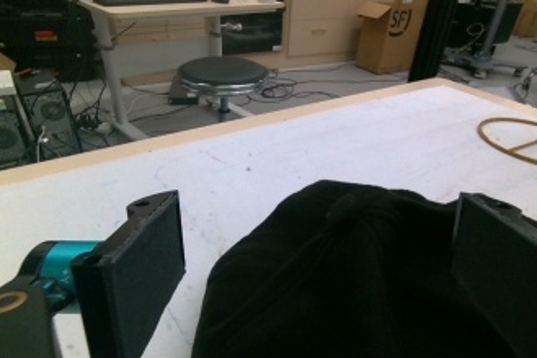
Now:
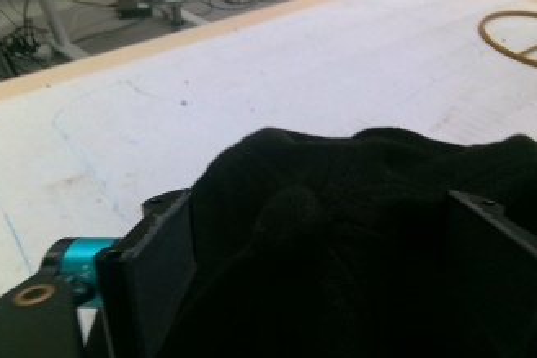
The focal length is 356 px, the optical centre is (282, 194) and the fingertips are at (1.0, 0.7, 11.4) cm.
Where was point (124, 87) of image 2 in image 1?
[204, 155]
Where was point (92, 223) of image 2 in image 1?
[187, 243]
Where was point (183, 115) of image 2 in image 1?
[248, 177]
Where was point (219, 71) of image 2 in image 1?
[273, 148]
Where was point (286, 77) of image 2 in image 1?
[324, 156]
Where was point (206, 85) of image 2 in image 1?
[264, 158]
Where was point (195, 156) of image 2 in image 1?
[258, 205]
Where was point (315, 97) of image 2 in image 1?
[347, 171]
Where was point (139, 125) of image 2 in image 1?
[217, 181]
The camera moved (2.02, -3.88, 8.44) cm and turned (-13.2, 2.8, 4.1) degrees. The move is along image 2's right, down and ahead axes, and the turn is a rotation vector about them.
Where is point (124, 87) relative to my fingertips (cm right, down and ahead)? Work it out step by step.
Same point in image 1: (204, 155)
Lens distortion: small
Corrected for the turn = (204, 155) rotated by (13.2, -2.8, -4.1) degrees = (175, 74)
Shift in x = 175 - 124 = 51 px
Pixels from centre = 175 - 282 = -107 px
Depth = (focal length * move right - pixels from centre * move ahead) / shift = (356 * 2.02 - (-107) * 8.44) / 51 = (719.12 - (-903.08)) / 51 = 1622.2 / 51 = 31.8 cm
Right of the camera ≈ -14.2 cm
Down from the camera ≈ -9.7 cm
Offset = (right, down, depth) - fingertips = (-14.2, -9.7, 31.8) - (1.0, 0.7, 11.4) = (-15.2, -10.4, 20.4) cm
Is that point where the fingertips would close? no
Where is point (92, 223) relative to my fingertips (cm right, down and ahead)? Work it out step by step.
Same point in image 1: (187, 243)
Lens distortion: small
Corrected for the turn = (187, 243) rotated by (13.2, -2.8, -4.1) degrees = (170, 168)
Shift in x = 170 - 92 = 78 px
Pixels from centre = 170 - 282 = -112 px
Depth = (focal length * move right - pixels from centre * move ahead) / shift = (356 * 2.02 - (-112) * 8.44) / 78 = (719.12 - (-945.28)) / 78 = 1664.4 / 78 = 21.3 cm
Right of the camera = (x - centre x) * depth / focal length = (92 - 282) * 21.3 / 356 = -11.4 cm
Down from the camera = (y - centre y) * depth / focal length = (223 - 194) * 21.3 / 356 = 1.7 cm
Offset = (right, down, depth) - fingertips = (-11.4, 1.7, 21.3) - (1.0, 0.7, 11.4) = (-12.4, 1.0, 9.9) cm
Is that point where the fingertips would close? no
